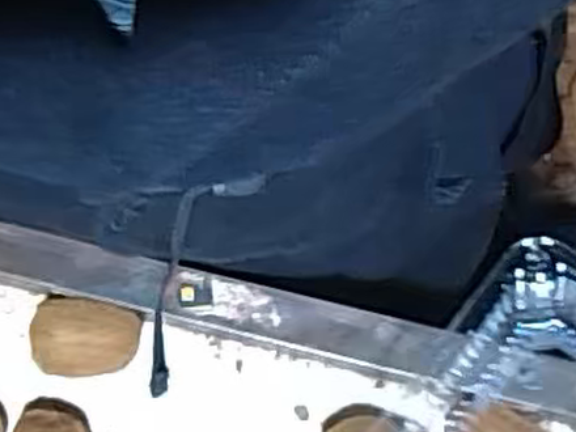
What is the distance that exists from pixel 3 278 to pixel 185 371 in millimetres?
114

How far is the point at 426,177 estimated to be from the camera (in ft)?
1.644

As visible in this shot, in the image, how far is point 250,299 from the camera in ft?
1.712

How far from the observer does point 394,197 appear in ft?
1.625

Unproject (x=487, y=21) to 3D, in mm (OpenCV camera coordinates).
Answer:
(55, -54, 267)

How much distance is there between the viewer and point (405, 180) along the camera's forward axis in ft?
1.607

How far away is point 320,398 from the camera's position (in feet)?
1.766

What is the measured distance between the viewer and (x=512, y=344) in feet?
1.613

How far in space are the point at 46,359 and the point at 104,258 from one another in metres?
0.062

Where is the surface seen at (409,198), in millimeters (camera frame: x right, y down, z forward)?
(63, -9, 504)

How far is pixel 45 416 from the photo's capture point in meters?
0.495

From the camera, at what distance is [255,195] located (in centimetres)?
42.3

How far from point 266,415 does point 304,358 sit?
39 mm

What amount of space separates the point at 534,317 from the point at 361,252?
10.4 centimetres

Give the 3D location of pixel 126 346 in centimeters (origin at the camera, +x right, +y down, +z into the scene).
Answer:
(-8.8, 7.1, 51.6)

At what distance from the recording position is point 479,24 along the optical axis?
0.267 m
